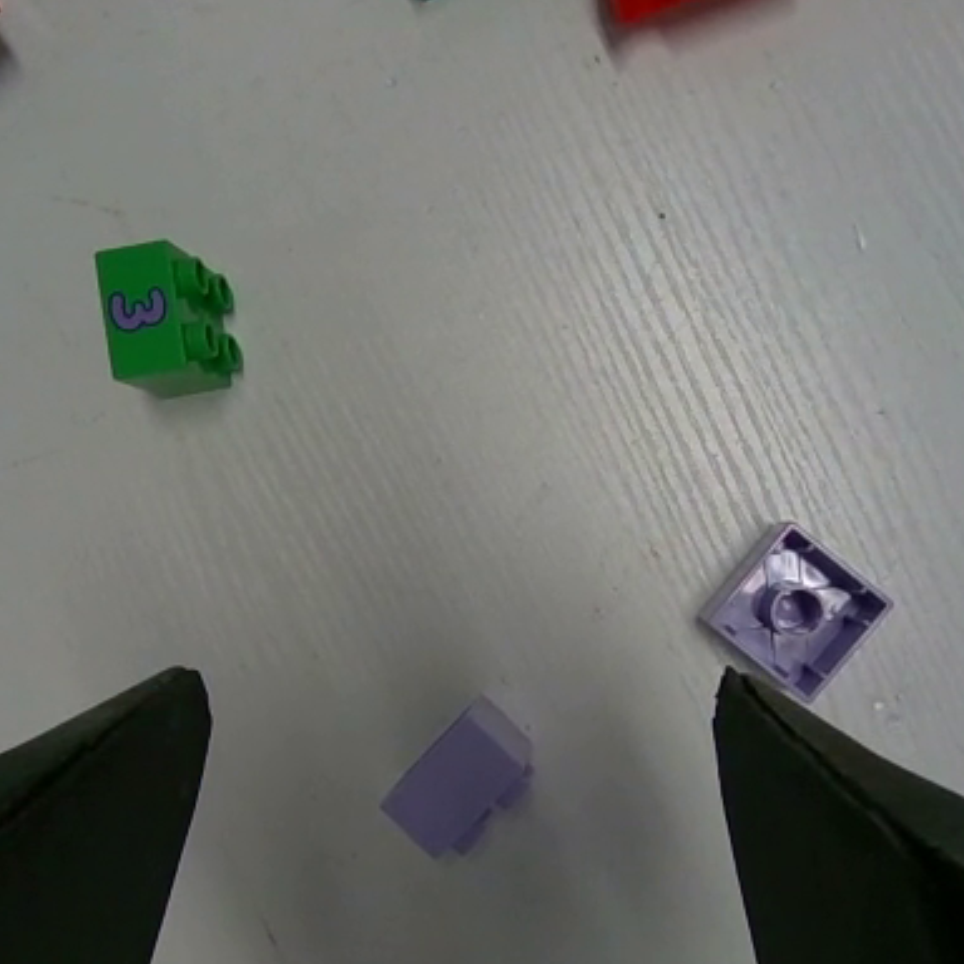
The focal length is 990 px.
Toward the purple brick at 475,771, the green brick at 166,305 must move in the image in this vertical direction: down.
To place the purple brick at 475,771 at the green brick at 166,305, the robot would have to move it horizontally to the left in the image.
